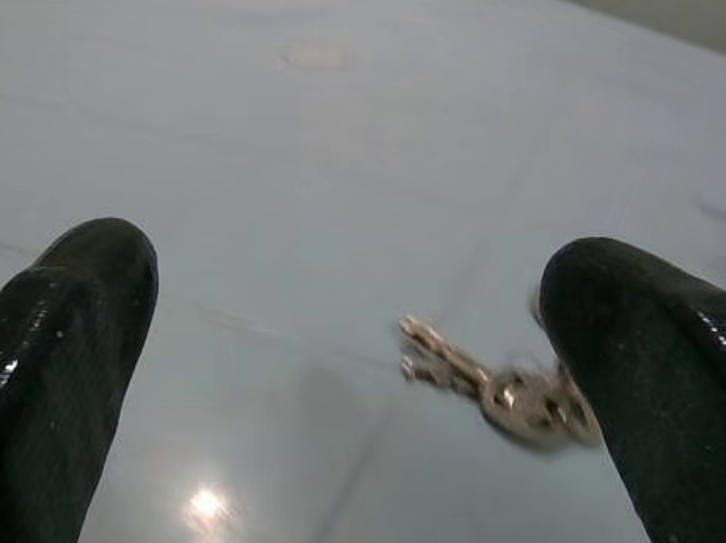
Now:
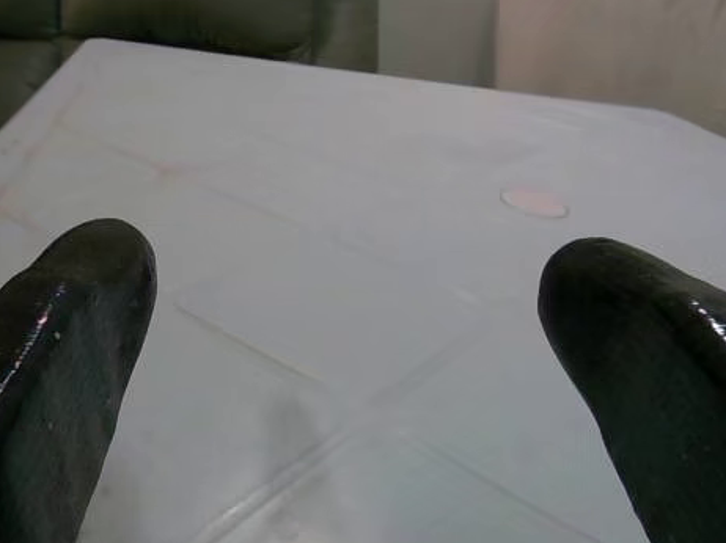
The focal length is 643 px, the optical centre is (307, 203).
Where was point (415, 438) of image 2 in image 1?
hidden
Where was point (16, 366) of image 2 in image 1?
on the gripper
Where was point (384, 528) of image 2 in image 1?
hidden
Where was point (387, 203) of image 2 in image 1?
[156, 76]
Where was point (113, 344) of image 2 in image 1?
on the gripper
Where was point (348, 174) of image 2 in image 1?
[116, 54]
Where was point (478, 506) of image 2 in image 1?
[201, 340]
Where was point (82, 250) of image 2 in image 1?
on the gripper
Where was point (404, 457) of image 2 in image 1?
hidden
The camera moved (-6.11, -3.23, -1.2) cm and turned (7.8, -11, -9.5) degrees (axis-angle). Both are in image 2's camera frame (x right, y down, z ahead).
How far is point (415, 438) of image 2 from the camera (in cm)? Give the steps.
Same point in image 1: hidden, so can't triangulate
Estimated depth ≈ 23.9 cm
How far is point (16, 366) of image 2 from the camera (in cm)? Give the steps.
Same point in image 1: it moves with the camera, so can't triangulate
Estimated depth ≈ 6.3 cm
